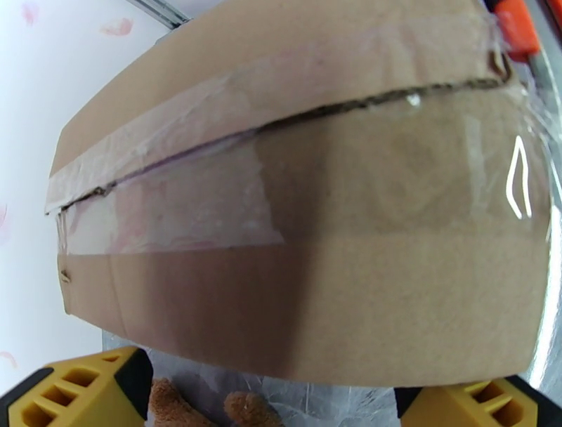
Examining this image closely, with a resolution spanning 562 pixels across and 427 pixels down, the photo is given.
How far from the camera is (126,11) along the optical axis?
0.399 meters

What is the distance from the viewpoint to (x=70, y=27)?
31.0 centimetres

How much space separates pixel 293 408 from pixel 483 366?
239mm

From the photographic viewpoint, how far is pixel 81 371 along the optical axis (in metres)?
0.065

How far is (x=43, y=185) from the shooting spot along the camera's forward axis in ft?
1.067

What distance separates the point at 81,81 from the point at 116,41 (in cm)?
11.2

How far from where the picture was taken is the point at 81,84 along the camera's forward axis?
0.361 meters

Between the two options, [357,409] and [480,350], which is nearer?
[480,350]

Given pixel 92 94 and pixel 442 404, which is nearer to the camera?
pixel 442 404

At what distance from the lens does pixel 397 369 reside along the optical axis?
47 mm

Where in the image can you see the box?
(303,211)

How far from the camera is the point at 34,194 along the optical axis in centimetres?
31.2

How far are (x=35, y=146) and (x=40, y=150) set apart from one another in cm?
1.1

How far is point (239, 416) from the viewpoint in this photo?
0.212 m

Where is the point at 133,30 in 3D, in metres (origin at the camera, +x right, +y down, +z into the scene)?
(-0.273, -0.362, 0.423)

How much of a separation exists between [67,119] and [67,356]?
378mm

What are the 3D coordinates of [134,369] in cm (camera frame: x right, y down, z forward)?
(-4.5, 4.8, 7.8)

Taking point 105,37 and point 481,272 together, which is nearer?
point 481,272
